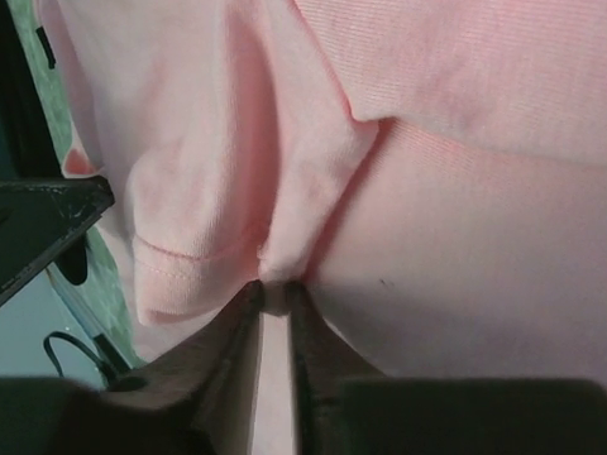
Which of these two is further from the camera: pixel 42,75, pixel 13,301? Pixel 13,301.
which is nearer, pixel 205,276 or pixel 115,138 I'd say pixel 205,276.
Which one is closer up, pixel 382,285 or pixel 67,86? I'd say pixel 382,285.
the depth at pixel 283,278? About 139 millimeters from the camera.
